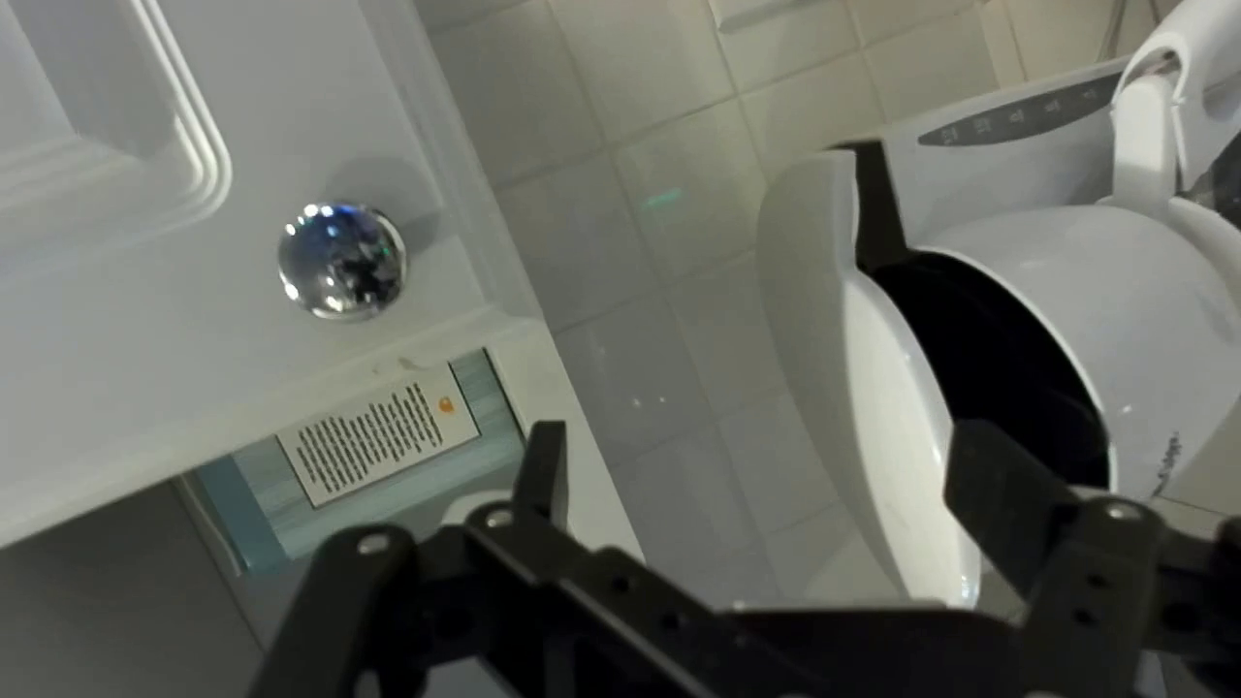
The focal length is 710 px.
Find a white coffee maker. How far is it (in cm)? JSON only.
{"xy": [1076, 263], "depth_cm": 26.1}
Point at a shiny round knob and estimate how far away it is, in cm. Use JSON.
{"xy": [342, 261], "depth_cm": 18.0}
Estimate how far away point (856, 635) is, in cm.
9.1
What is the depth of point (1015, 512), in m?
0.132
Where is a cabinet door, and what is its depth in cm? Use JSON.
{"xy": [194, 319], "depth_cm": 18.7}
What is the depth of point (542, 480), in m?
0.130
